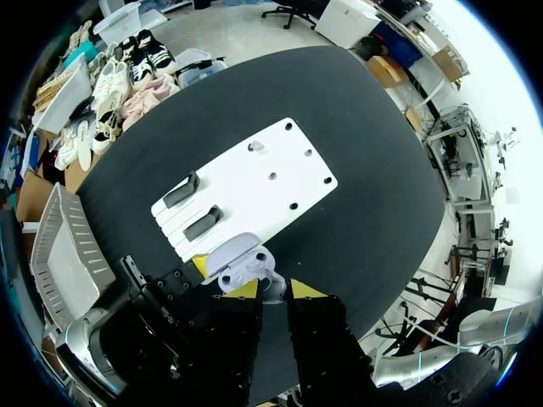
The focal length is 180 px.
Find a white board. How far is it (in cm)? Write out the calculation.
Location: (255, 186)
Edge pixels: (216, 158), (271, 237)
Size in the image = sqrt((271 - 216)^2 + (237 - 158)^2) = 96 px
True size ≈ 15.8 cm
Distance from the camera = focal length * true size / size in the image = 180 * 15.8 / 96 = 29.6 cm
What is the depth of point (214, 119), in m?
0.28
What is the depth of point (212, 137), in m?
0.28
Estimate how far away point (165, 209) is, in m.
0.25
